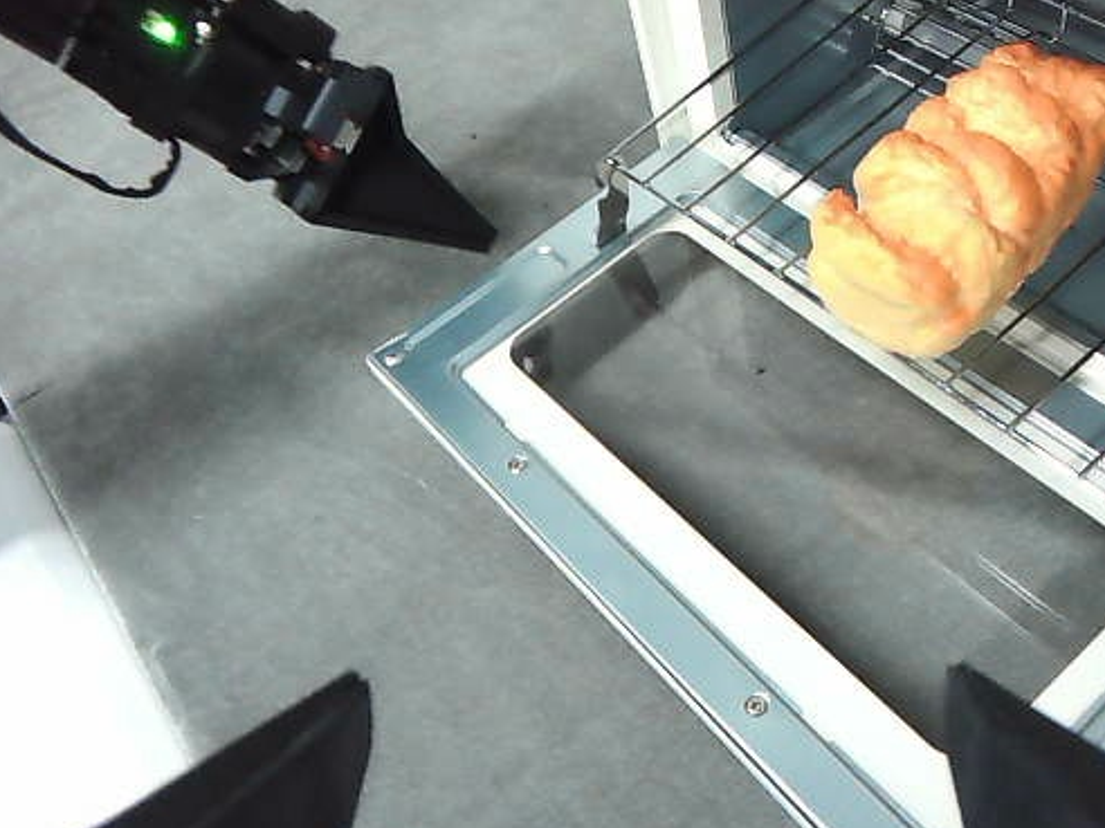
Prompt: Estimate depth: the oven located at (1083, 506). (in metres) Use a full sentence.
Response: The estimated depth of the oven located at (1083, 506) from the camera is 0.321 metres.

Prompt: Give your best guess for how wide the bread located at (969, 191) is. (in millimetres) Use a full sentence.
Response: Side to side, the width of the bread located at (969, 191) is about 56 millimetres.

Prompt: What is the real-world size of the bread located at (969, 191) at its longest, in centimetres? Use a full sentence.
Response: The actual length of the bread located at (969, 191) is close to 10.3 centimetres.

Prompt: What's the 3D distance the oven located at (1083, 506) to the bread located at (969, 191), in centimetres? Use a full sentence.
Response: The Euclidean distance from the oven located at (1083, 506) to the bread located at (969, 191) measures 10.9 centimetres.

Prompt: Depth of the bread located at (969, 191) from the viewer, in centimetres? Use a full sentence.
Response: The distance between the lens and the bread located at (969, 191) is 28.0 centimetres.

